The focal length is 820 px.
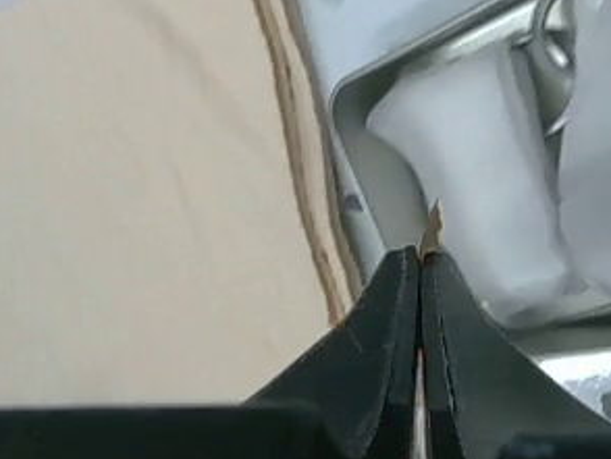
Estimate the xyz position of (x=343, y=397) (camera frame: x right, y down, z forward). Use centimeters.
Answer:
(0.4, 1.7, 8.5)

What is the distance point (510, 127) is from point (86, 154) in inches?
9.18

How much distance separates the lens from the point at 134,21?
0.32m

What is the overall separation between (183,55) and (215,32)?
0.02 m

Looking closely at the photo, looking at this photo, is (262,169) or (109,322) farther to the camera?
(109,322)

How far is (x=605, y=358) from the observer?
224mm

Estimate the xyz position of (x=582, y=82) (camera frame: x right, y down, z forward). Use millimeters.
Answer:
(60, -32, 170)

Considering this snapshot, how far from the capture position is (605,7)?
16.1 cm

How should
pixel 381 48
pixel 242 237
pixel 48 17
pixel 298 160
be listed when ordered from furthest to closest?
1. pixel 48 17
2. pixel 242 237
3. pixel 298 160
4. pixel 381 48

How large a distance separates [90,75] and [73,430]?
13.25 inches

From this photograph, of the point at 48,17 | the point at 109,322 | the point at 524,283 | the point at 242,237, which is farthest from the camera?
the point at 109,322

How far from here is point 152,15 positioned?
30.8cm

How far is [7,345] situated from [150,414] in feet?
1.73

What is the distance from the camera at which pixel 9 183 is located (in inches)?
17.65

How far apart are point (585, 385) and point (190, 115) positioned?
0.17m

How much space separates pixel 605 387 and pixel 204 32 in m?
0.17

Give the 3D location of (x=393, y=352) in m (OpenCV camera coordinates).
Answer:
(0.011, 0.014, 0.098)

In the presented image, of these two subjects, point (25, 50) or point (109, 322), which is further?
point (109, 322)

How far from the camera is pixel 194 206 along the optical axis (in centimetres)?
33.3

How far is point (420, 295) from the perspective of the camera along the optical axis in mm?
120

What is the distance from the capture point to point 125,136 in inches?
13.88

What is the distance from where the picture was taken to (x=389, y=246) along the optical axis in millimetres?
231
